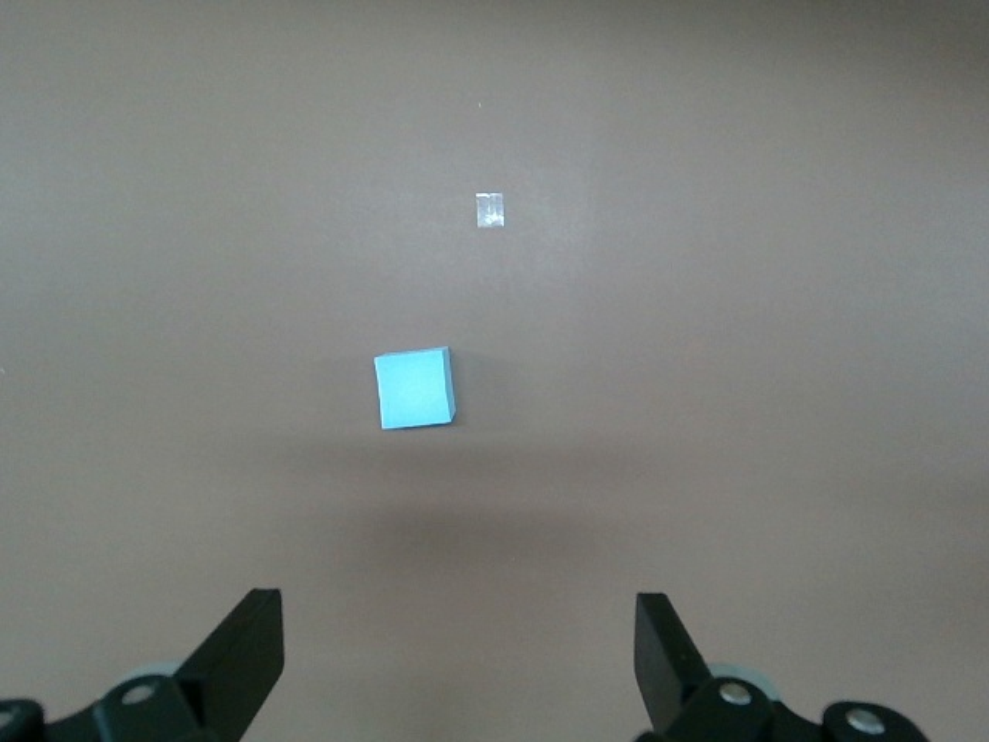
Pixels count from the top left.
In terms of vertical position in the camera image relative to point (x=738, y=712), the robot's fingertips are further up.
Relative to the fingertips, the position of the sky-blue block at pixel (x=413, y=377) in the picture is higher.
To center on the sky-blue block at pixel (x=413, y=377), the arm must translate left.
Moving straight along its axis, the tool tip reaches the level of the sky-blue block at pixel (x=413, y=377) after 14 inches.
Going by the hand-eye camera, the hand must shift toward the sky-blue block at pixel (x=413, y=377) up.
